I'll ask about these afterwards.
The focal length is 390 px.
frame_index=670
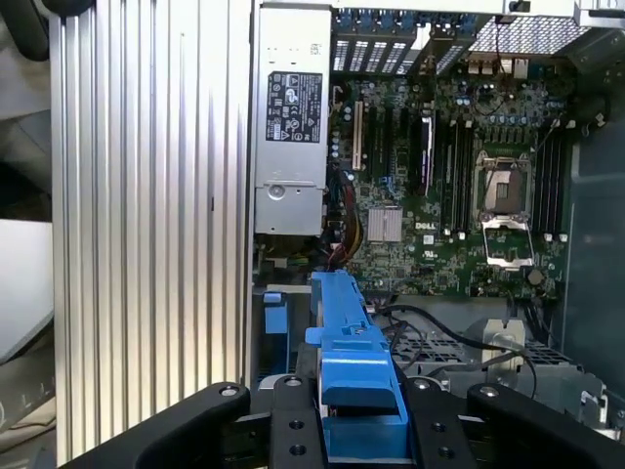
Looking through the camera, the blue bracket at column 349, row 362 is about 111 millimetres away.
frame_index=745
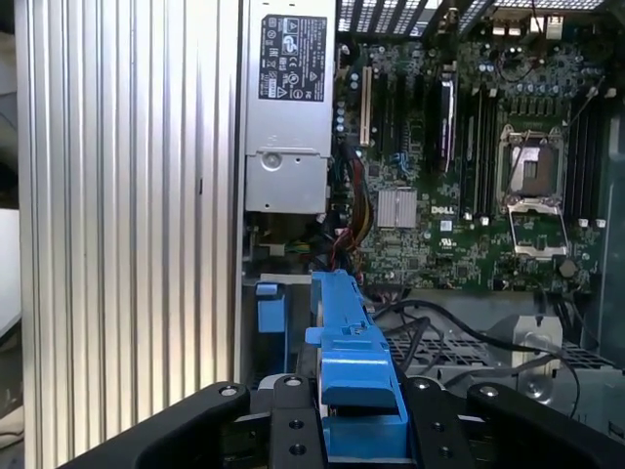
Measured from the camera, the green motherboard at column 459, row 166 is 453 millimetres away.
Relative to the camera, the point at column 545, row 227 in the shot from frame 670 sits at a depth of 514 millimetres.
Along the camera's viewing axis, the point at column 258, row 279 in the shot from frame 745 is 326 millimetres out.
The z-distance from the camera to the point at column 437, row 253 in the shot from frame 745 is 460 millimetres.
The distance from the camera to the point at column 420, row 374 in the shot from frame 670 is 443 millimetres.
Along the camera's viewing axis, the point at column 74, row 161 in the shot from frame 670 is 536 millimetres out.
